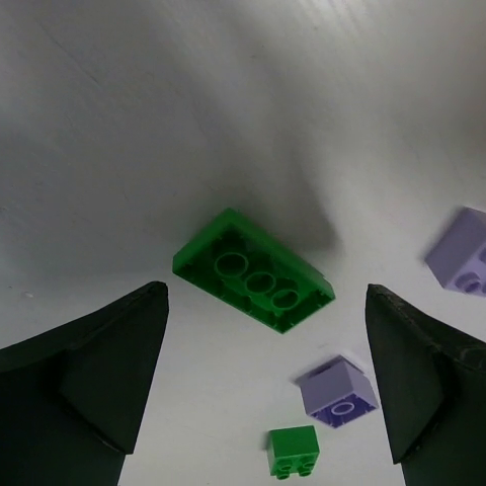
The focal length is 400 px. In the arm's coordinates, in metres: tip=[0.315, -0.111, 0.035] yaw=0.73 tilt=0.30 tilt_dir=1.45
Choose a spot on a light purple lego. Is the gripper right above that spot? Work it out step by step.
Light purple lego: at (482, 254)
Where the gripper would land: (259, 272)
Offset right in the image ~ 0.090 m
Offset up in the image ~ 0.003 m
Image right, in the arm's axes = (cos(yaw), sin(yaw)) = (cos(0.73), sin(0.73)) = (0.745, 0.667)
Image up, in the arm's axes = (-sin(yaw), cos(yaw)) = (-0.667, 0.745)
Move = offset right * image right + offset up * image up = 0.090 * (0.745, 0.667) + 0.003 * (-0.667, 0.745) = (0.065, 0.062) m
New position = tip + move = (0.315, -0.111) + (0.065, 0.062) = (0.380, -0.049) m
Distance to move = sqrt(0.065**2 + 0.062**2) = 0.090 m
Lined up (within 0.02 m)? 0.090 >= 0.02, so no
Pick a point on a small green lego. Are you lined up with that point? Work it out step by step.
Small green lego: at (294, 451)
Where the gripper would land: (259, 272)
Offset right in the image ~ 0.017 m
Offset up in the image ~ -0.171 m
Image right, in the arm's axes = (cos(yaw), sin(yaw)) = (cos(0.73), sin(0.73)) = (0.745, 0.667)
Image up, in the arm's axes = (-sin(yaw), cos(yaw)) = (-0.667, 0.745)
Move = offset right * image right + offset up * image up = 0.017 * (0.745, 0.667) + (-0.171) * (-0.667, 0.745) = (0.127, -0.116) m
New position = tip + move = (0.315, -0.111) + (0.127, -0.116) = (0.442, -0.227) m
Distance to move = sqrt(0.127**2 + (-0.116)**2) = 0.172 m
Lined up (within 0.02 m)? 0.172 >= 0.02, so no
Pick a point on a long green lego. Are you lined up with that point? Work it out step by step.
Long green lego: at (253, 284)
Where the gripper would land: (259, 272)
Offset right in the image ~ -0.002 m
Offset up in the image ~ -0.009 m
Image right, in the arm's axes = (cos(yaw), sin(yaw)) = (cos(0.73), sin(0.73)) = (0.745, 0.667)
Image up, in the arm's axes = (-sin(yaw), cos(yaw)) = (-0.667, 0.745)
Move = offset right * image right + offset up * image up = -0.002 * (0.745, 0.667) + (-0.009) * (-0.667, 0.745) = (0.005, -0.008) m
New position = tip + move = (0.315, -0.111) + (0.005, -0.008) = (0.320, -0.119) m
Distance to move = sqrt(0.005**2 + (-0.008)**2) = 0.009 m
Lined up (within 0.02 m)? 0.009 < 0.02, so yes
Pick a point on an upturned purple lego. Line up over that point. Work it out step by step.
Upturned purple lego: at (338, 396)
Where the gripper would land: (259, 272)
Offset right in the image ~ 0.038 m
Offset up in the image ~ -0.091 m
Image right, in the arm's axes = (cos(yaw), sin(yaw)) = (cos(0.73), sin(0.73)) = (0.745, 0.667)
Image up, in the arm's axes = (-sin(yaw), cos(yaw)) = (-0.667, 0.745)
Move = offset right * image right + offset up * image up = 0.038 * (0.745, 0.667) + (-0.091) * (-0.667, 0.745) = (0.089, -0.042) m
New position = tip + move = (0.315, -0.111) + (0.089, -0.042) = (0.404, -0.153) m
Distance to move = sqrt(0.089**2 + (-0.042)**2) = 0.098 m
Already lined up (within 0.02 m)? 0.098 >= 0.02, so no
